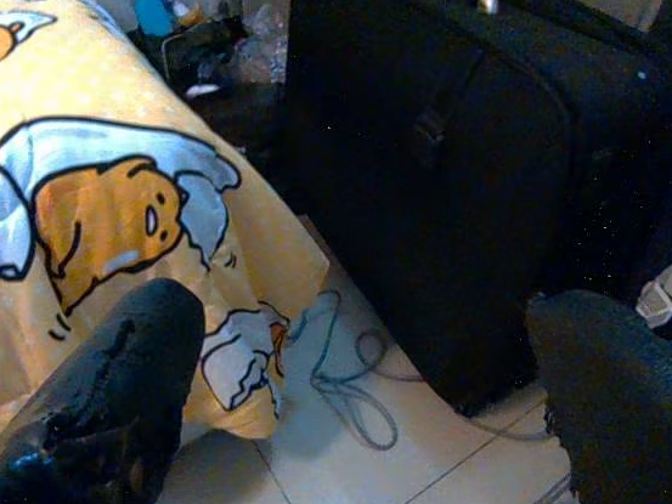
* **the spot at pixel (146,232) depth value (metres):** 0.474
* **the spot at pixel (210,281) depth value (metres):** 0.539
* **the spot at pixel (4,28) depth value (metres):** 0.521
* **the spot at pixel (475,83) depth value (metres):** 0.577
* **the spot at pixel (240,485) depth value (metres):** 0.790
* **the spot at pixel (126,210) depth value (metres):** 0.457
